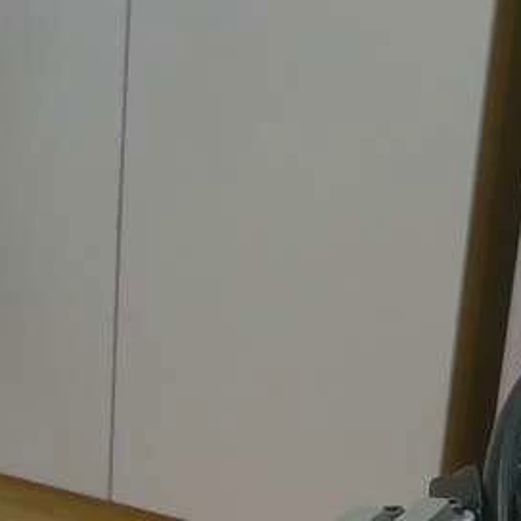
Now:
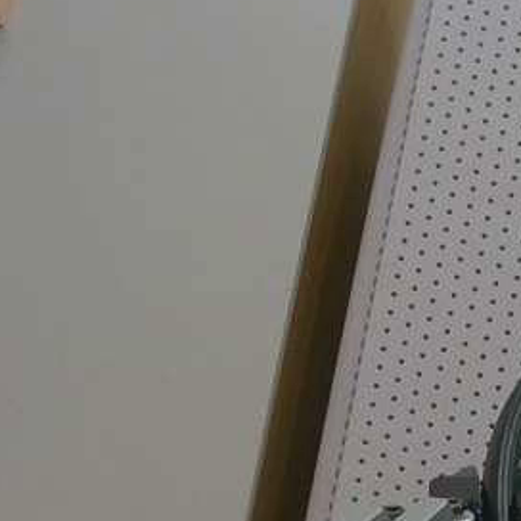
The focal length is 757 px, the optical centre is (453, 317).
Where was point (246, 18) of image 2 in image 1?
out of view
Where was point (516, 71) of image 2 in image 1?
out of view
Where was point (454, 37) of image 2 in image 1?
out of view
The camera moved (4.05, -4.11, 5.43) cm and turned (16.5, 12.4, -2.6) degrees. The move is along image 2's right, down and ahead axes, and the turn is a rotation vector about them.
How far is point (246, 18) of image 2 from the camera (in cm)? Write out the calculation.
Match in image 1: out of view, so can't triangulate
Depth ≈ 64.4 cm
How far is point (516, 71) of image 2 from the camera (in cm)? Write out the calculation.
Match in image 1: out of view, so can't triangulate
Depth ≈ 64.9 cm
